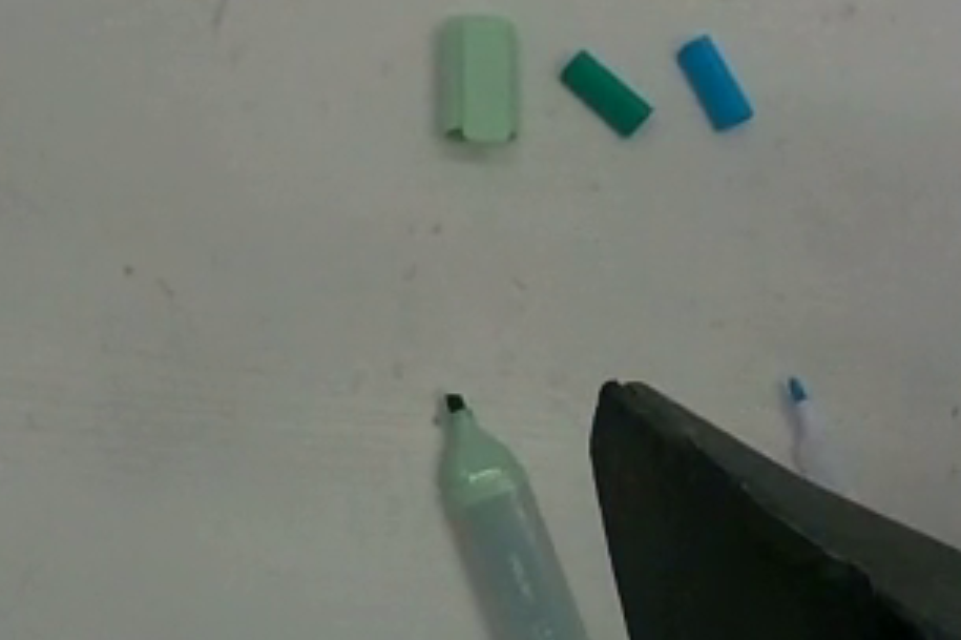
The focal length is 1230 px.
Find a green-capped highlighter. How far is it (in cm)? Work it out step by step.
Location: (480, 483)
Edges: (477, 590), (557, 560)
Span in pixels = √((557 - 477)² + (590 - 560)²) = 85 px
Real span ≈ 2.5 cm
Depth = focal length × real span / span in pixels = 1230 × 2.5 / 85 = 36.2 cm
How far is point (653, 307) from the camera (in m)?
0.38
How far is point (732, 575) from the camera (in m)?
0.11
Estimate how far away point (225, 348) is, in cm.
36.5
